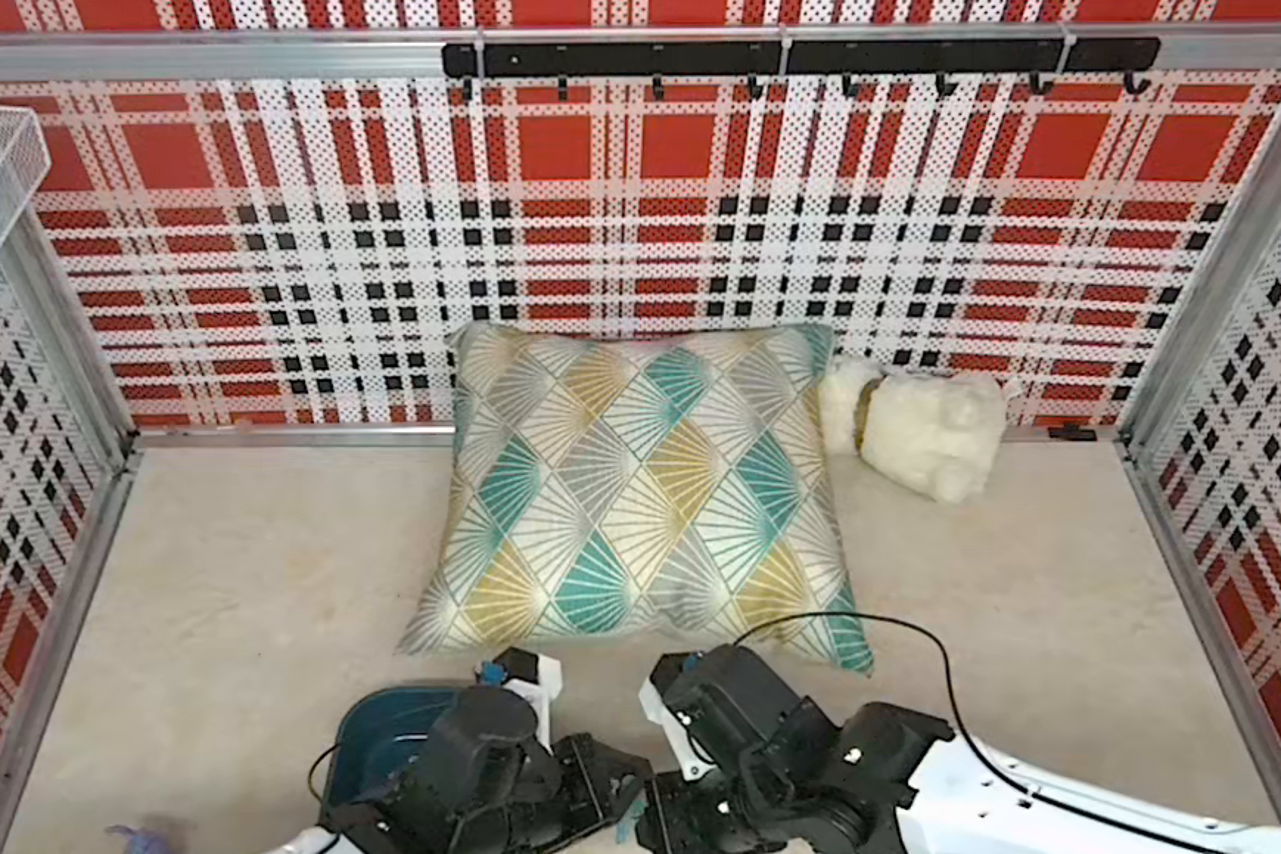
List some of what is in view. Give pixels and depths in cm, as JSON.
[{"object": "white plush teddy bear", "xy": [916, 438], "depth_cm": 112.5}]
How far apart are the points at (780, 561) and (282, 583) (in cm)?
51.6
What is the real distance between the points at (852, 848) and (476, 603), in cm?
45.3
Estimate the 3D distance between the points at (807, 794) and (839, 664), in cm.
35.5
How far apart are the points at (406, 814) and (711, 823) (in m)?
0.198
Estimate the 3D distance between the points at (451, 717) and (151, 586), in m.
0.577
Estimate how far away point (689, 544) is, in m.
0.941
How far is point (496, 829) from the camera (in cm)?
70.7
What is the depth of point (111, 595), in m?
1.108
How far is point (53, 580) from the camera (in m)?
1.156
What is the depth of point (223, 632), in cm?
107.4
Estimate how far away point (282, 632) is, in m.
1.073
